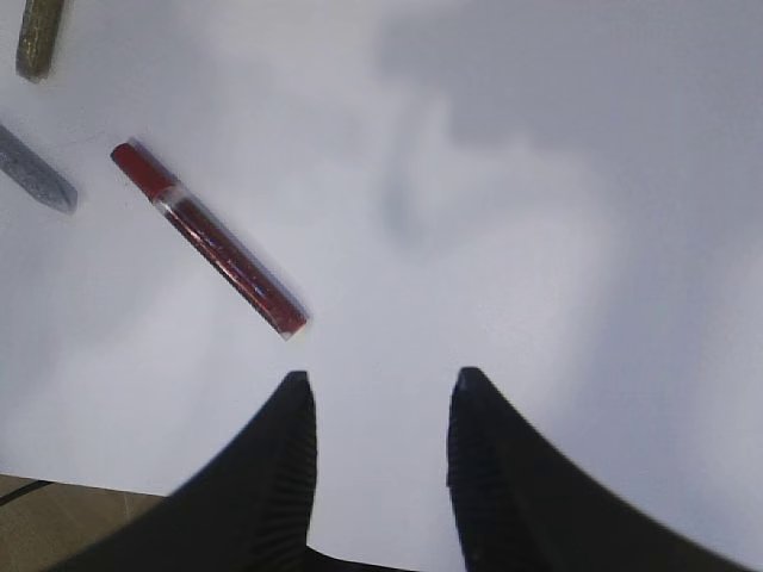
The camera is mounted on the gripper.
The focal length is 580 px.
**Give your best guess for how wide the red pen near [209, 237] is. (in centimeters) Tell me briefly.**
Just about 1.8 cm.

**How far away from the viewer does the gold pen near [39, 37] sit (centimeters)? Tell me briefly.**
I'd say 30.1 cm.

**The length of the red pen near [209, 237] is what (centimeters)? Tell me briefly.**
13.0 cm, roughly.

